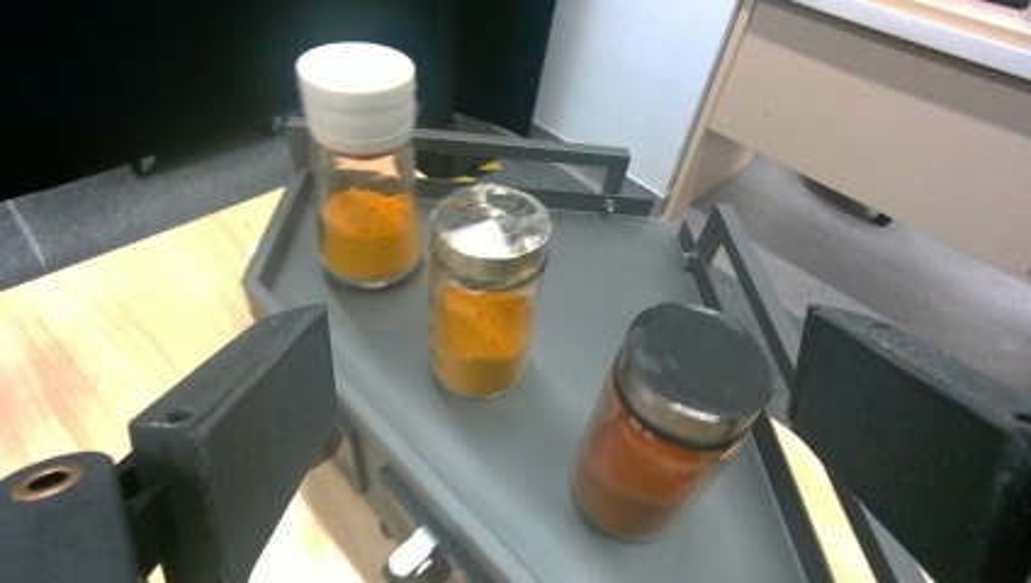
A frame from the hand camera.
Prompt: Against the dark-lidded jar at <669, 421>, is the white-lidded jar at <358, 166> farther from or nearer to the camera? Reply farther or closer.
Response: Farther.

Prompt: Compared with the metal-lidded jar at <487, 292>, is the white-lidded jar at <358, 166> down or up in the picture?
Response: Up.

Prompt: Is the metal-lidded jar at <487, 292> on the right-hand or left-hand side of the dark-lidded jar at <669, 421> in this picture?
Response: Left.

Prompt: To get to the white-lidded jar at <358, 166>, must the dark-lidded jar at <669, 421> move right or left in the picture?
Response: Left.

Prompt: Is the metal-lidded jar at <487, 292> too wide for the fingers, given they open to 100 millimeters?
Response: No.

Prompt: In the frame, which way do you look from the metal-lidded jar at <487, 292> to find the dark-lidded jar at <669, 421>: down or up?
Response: Down.

